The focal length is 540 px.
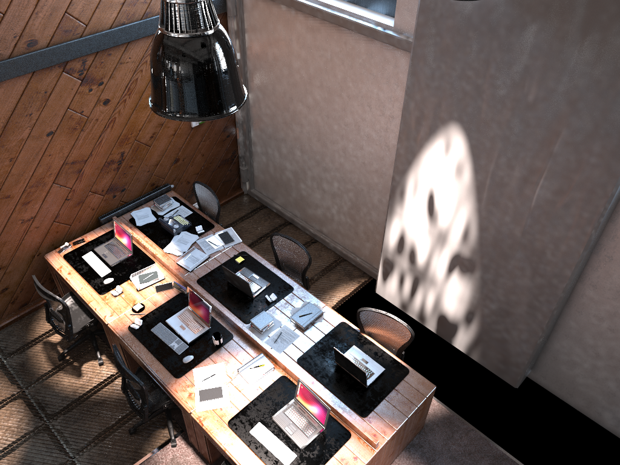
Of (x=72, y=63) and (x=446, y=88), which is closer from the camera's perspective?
(x=446, y=88)

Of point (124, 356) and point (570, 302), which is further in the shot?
point (124, 356)

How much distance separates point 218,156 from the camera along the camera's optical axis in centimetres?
746

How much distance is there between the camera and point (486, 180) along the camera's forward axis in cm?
462

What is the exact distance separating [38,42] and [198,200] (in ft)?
8.18

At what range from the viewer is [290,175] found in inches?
285

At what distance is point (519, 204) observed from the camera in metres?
4.50

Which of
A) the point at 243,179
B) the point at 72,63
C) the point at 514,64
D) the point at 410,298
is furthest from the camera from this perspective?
the point at 243,179

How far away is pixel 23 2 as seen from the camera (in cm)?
476

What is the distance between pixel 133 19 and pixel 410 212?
3.50 meters

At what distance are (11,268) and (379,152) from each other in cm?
426

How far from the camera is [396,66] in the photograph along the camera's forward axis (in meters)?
5.13

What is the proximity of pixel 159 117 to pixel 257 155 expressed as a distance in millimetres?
1595

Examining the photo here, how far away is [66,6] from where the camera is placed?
5044 mm

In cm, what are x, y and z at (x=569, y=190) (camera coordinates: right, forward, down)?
(199, 412, -32)

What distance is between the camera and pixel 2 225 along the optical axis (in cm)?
564

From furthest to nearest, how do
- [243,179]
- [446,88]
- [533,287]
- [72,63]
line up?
1. [243,179]
2. [72,63]
3. [533,287]
4. [446,88]

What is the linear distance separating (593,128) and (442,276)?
7.39ft

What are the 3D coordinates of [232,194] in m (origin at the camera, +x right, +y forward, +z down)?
(-1.15, 8.01, -0.57)

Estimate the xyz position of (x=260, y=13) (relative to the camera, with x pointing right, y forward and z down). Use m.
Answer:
(-0.56, 6.13, -2.50)

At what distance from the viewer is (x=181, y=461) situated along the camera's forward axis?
5071mm

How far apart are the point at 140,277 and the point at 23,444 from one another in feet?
6.30

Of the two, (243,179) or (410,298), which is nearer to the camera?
(410,298)
